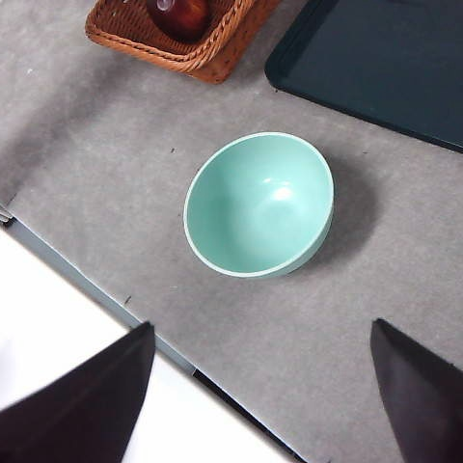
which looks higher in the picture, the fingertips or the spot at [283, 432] In the picture, the fingertips appear higher than the spot at [283, 432].
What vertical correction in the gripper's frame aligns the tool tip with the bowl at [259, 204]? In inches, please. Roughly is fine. Move the gripper 2in down.
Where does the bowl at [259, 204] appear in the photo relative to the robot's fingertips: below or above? The bowl at [259, 204] appears above the robot's fingertips in the photo.
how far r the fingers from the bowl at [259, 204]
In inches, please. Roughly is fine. Estimated at 11in.
